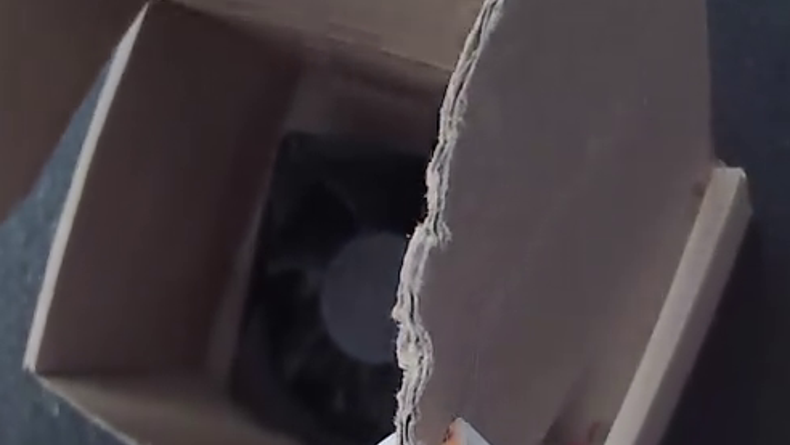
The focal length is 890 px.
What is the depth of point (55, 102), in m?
0.225
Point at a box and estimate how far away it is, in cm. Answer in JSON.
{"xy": [37, 2], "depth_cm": 20.3}
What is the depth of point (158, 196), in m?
0.268
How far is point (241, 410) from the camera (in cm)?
29.4
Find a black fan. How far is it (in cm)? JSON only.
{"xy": [344, 211], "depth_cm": 27.3}
